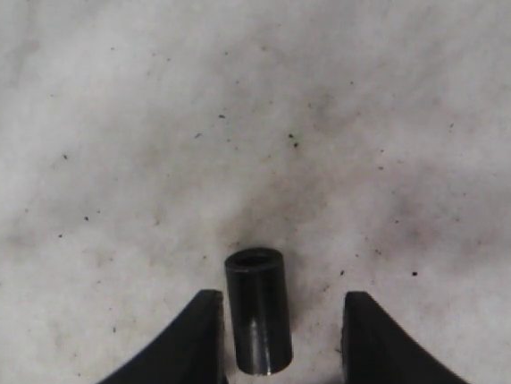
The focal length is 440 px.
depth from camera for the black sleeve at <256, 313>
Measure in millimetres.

approx. 133 mm

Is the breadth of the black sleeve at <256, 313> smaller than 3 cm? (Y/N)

Y

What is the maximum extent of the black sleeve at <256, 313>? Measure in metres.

approx. 0.039 m

